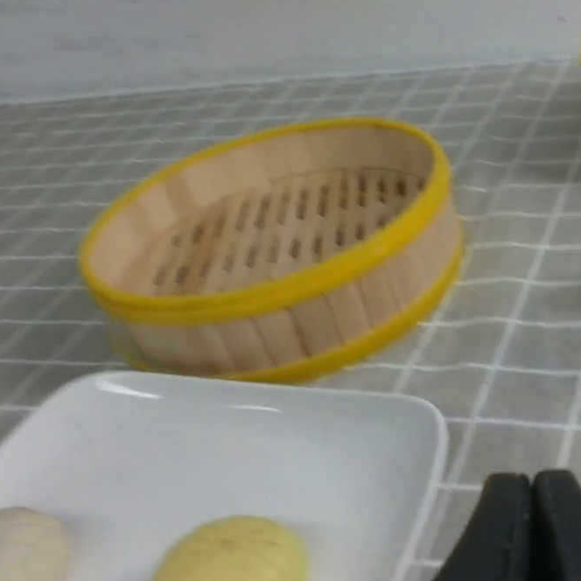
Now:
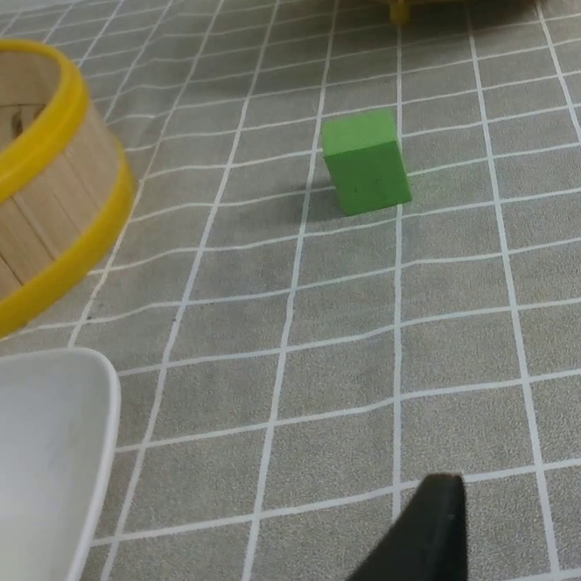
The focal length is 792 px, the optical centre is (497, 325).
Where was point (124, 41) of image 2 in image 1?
[467, 118]
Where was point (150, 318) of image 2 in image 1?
[465, 375]
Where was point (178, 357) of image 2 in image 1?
[484, 415]
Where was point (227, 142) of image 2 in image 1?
[544, 224]
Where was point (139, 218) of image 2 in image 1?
[464, 282]
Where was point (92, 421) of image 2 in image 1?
[420, 457]
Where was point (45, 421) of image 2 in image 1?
[382, 447]
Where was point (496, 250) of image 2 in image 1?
out of view
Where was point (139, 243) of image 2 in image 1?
[463, 305]
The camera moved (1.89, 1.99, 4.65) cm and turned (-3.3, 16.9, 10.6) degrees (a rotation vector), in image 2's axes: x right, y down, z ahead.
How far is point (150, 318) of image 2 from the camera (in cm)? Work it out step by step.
In image 1: (465, 375)
Lens distortion: small
Without the rotation = (465, 375) rotated by (3.3, -16.9, -10.6) degrees = (229, 359)
Shift in x = 229 - 150 = 79 px
Pixels from centre = 229 - 497 = -268 px
Depth = (focal length · move right - pixels from centre · move ahead) / shift = (792 · 1.89 - (-268) · 4.65) / 79 = (1496.88 - (-1246.2)) / 79 = 2743.08 / 79 = 34.7 cm
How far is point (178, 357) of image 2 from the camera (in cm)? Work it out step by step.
In image 1: (484, 415)
Lens distortion: small
Without the rotation = (484, 415) rotated by (3.3, -16.9, -10.6) degrees = (258, 395)
Shift in x = 258 - 178 = 80 px
Pixels from centre = 258 - 497 = -239 px
Depth = (focal length · move right - pixels from centre · move ahead) / shift = (792 · 1.89 - (-239) · 4.65) / 80 = (1496.88 - (-1111.35)) / 80 = 2608.23 / 80 = 32.6 cm
